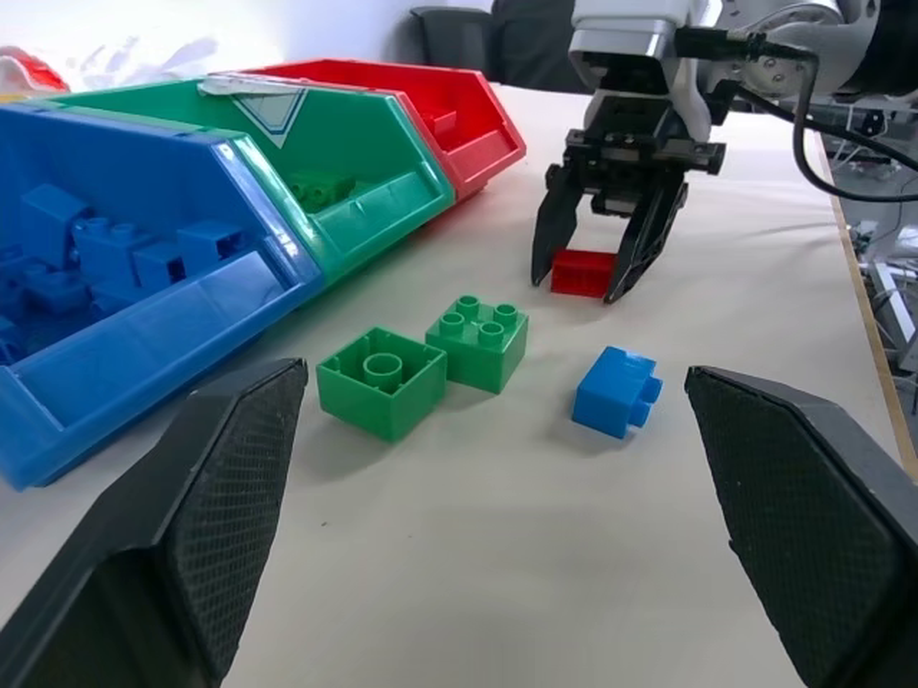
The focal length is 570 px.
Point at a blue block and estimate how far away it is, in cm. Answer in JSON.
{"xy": [620, 390], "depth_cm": 19.2}
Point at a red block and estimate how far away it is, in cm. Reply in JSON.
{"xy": [581, 273], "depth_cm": 27.4}
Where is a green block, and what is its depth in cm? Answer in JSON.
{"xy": [383, 380], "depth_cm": 18.8}
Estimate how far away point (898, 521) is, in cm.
5.8
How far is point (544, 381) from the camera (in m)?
0.221
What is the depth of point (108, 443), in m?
0.184
